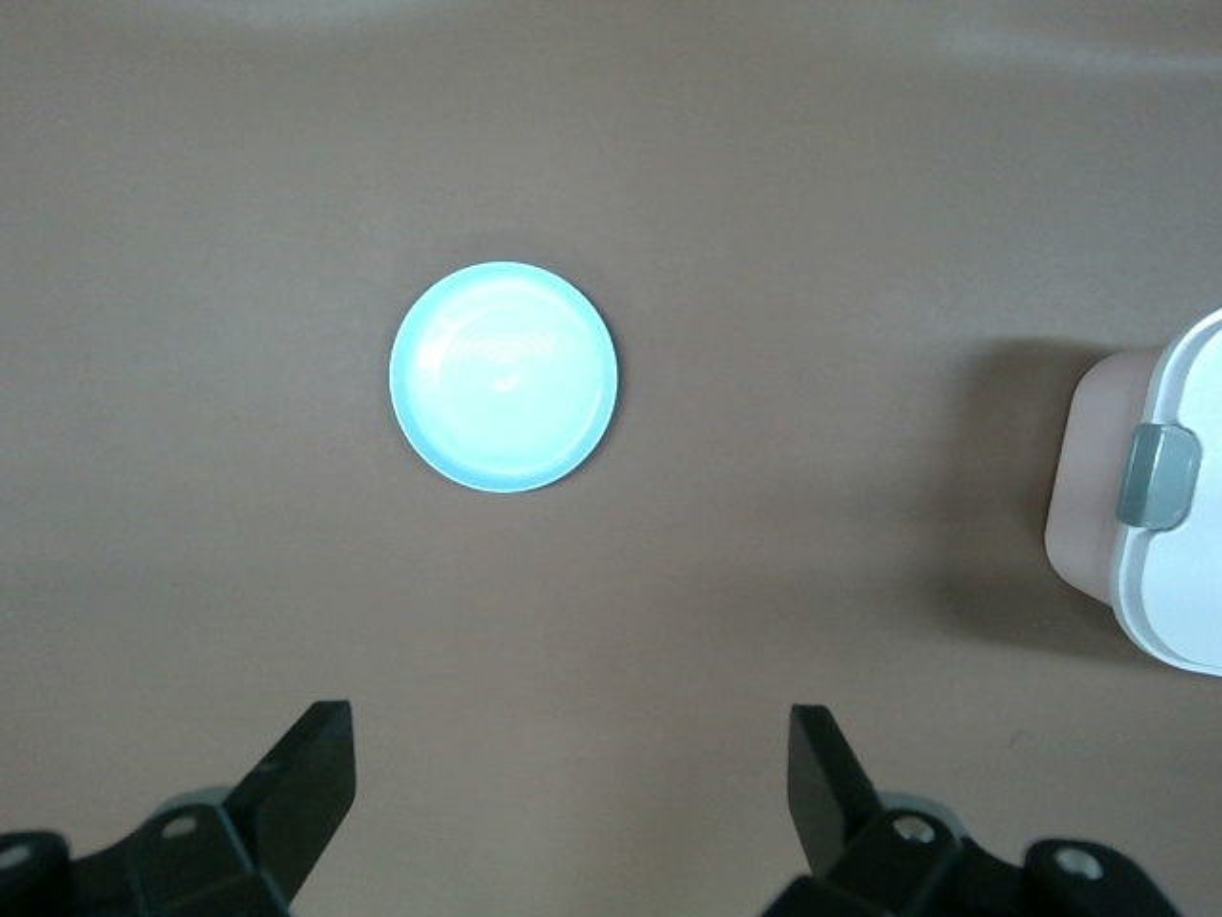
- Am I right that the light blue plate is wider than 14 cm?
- yes
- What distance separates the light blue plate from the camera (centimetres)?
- roughly 61.1 cm
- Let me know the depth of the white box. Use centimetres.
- roughly 46.1 cm
